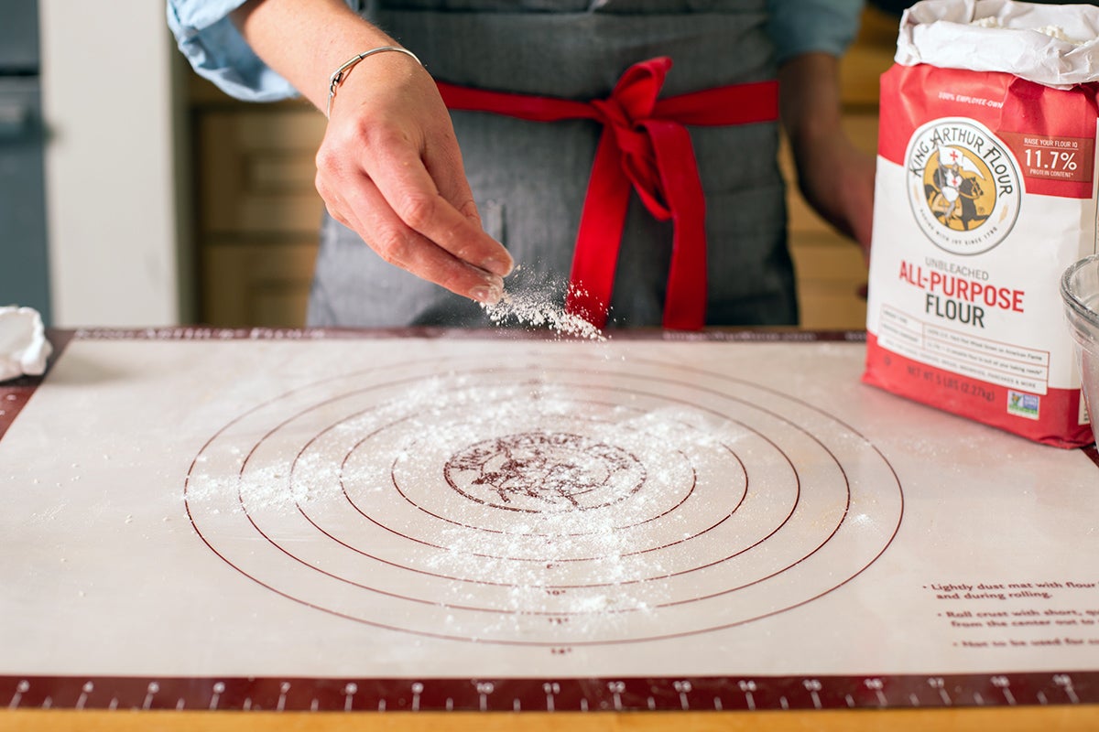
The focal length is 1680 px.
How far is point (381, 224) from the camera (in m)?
1.22
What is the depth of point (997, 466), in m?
1.32
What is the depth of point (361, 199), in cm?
122.9
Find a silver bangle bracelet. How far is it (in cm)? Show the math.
Pixel: (352, 62)
Edges: (329, 87), (399, 46)
Apparent size = sqrt((399 - 329)^2 + (87 - 46)^2) = 81 px
Physical size: about 6.3 cm
Depth = focal length * physical size / apparent size = 1680 * 6.3 / 81 = 130.7 cm
